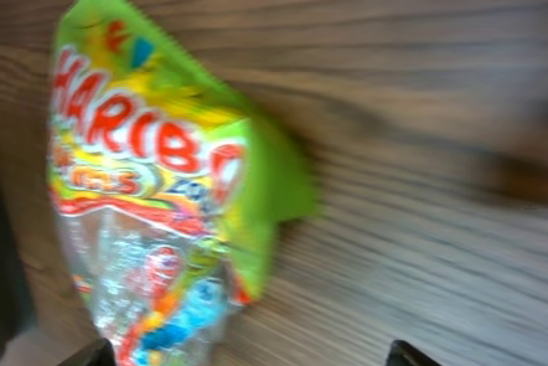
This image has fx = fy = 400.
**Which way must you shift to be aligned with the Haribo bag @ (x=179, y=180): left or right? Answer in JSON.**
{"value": "left"}

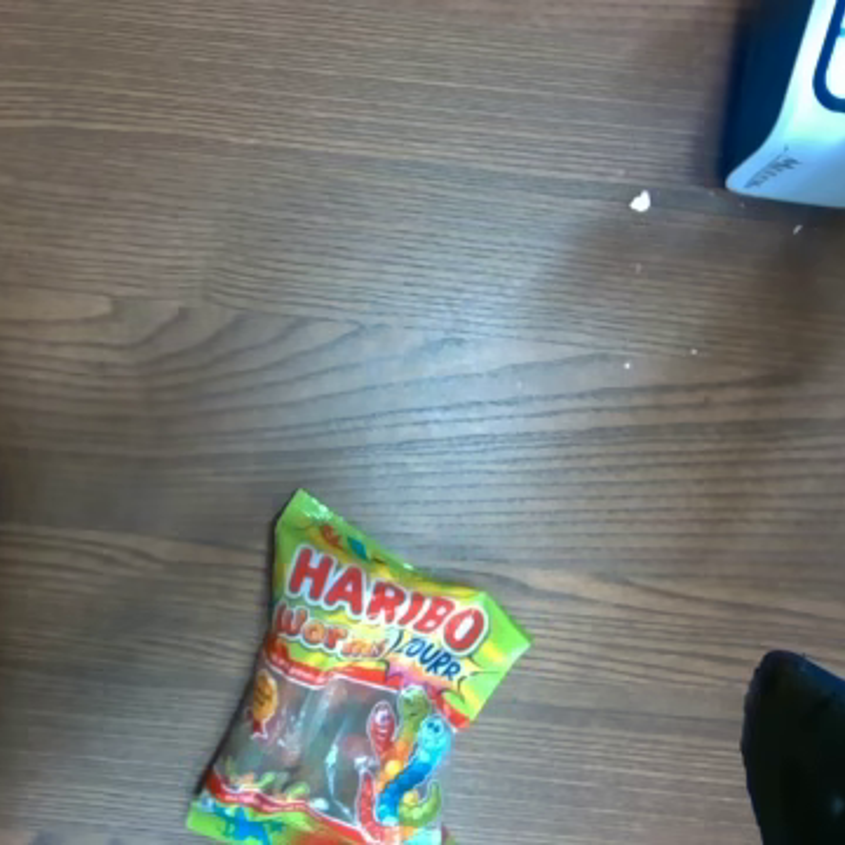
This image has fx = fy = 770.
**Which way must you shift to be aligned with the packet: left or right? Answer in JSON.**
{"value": "right"}

